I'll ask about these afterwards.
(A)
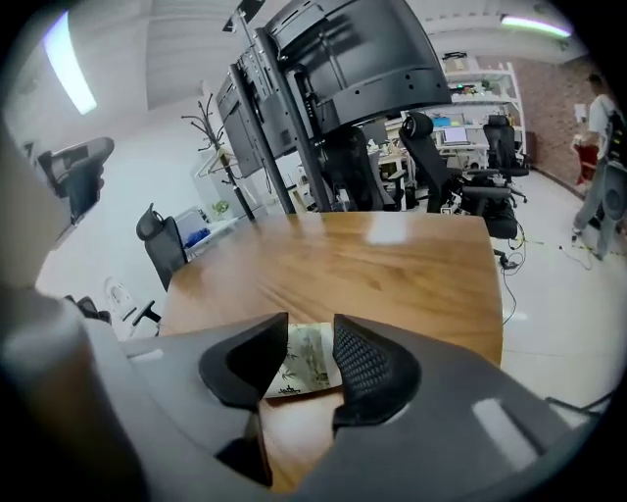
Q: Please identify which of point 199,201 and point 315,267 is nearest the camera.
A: point 315,267
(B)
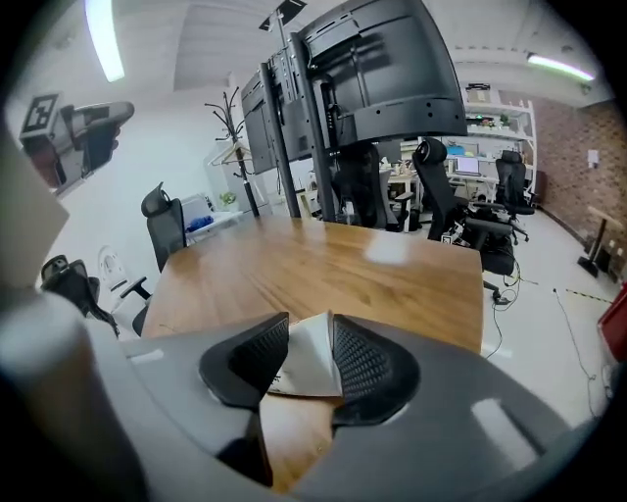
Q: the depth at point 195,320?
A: 7.7 inches
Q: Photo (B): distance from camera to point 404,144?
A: 74.6 inches
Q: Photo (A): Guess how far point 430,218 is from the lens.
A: 9.7 inches
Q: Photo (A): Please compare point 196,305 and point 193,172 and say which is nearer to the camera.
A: point 196,305
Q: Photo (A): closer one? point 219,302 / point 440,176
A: point 219,302
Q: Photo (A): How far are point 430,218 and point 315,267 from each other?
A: 9.6 inches
